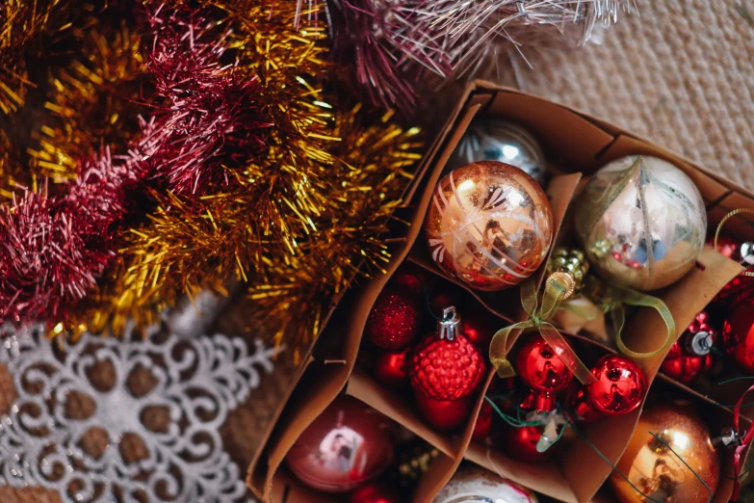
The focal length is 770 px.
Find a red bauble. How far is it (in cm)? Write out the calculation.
Pixel: (342, 447)
Endpoints: (294, 474), (388, 420)
Size in pixels = √((388 − 294)² + (474 − 420)²) = 108 px
Actual size ≈ 6.2 cm
Depth = focal length × actual size / size in pixels = 770 × 6.2 / 108 = 44.2 cm
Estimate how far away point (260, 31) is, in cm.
40.1
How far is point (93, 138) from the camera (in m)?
0.450
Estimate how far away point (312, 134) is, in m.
0.403
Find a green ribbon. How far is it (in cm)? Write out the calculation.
Pixel: (543, 329)
Endpoints: (521, 285), (585, 383)
Size in pixels = √((585 − 521)² + (383 − 285)²) = 117 px
Actual size ≈ 6.2 cm
Depth = focal length × actual size / size in pixels = 770 × 6.2 / 117 = 40.8 cm
